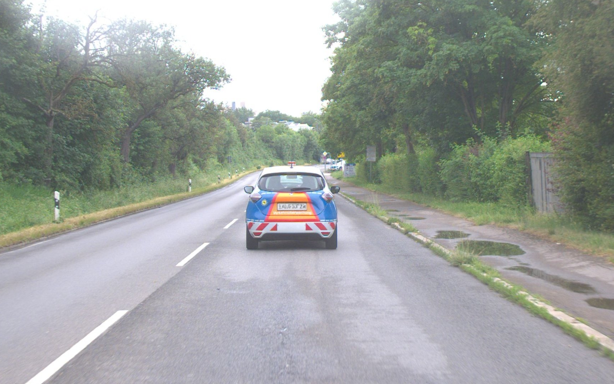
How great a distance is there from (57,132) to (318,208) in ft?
101

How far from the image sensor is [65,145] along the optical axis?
167 ft

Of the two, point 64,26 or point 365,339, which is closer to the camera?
point 365,339

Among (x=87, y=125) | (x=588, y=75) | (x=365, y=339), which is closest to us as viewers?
(x=365, y=339)

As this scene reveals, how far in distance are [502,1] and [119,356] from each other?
3798cm

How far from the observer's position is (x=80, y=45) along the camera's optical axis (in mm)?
48649

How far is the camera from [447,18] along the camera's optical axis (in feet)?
156

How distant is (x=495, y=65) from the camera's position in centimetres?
4777

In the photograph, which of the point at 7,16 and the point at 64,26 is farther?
the point at 64,26

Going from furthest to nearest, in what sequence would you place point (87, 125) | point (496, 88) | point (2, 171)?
1. point (87, 125)
2. point (496, 88)
3. point (2, 171)

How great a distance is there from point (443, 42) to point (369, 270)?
27.9 meters

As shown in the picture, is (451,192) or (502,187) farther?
(451,192)

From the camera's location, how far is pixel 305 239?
70.9 ft

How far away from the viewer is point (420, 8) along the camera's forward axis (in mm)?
51620

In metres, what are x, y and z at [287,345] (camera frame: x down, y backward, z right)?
(1.38, -11.12, -0.18)

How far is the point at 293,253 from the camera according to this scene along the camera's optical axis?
74.4ft

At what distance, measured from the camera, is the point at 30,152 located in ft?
158

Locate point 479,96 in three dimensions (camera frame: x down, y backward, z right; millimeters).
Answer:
(-3801, -49242, 6927)

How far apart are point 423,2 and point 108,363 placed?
39.5 meters

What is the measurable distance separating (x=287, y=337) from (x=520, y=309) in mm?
3510

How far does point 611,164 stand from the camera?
2386 centimetres

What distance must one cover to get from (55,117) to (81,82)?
3036 millimetres

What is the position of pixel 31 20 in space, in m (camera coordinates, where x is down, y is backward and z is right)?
(-6.82, -49.22, -11.08)
